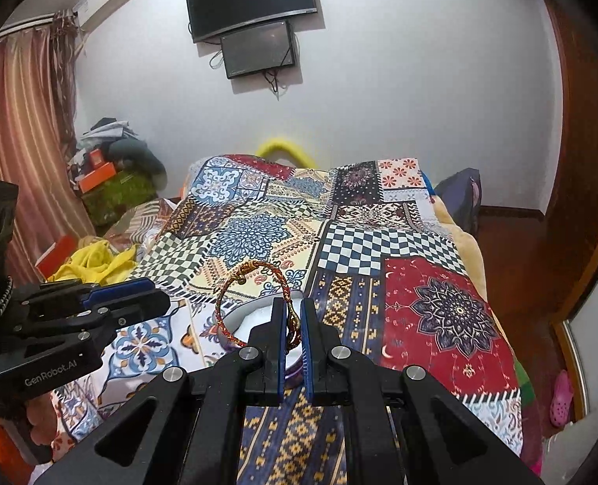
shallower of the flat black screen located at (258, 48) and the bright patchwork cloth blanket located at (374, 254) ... the bright patchwork cloth blanket
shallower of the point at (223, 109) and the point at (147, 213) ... the point at (147, 213)
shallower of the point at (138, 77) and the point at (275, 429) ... the point at (275, 429)
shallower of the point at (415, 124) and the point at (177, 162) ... the point at (415, 124)
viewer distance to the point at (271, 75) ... 111.7 centimetres
